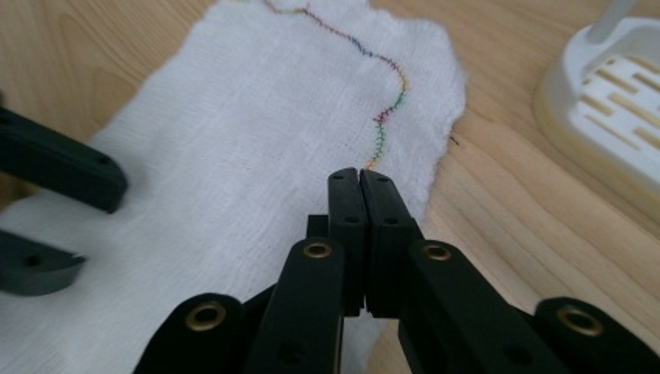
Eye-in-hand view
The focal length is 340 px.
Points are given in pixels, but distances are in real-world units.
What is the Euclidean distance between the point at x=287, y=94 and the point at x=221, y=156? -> About 4.4 cm
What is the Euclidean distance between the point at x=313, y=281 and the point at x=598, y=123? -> About 13.7 cm
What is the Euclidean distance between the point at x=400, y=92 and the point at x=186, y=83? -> About 10.3 cm
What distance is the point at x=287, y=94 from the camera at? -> About 16.0 cm
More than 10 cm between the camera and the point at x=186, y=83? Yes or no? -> Yes
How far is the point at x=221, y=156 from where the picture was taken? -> About 14.2 cm
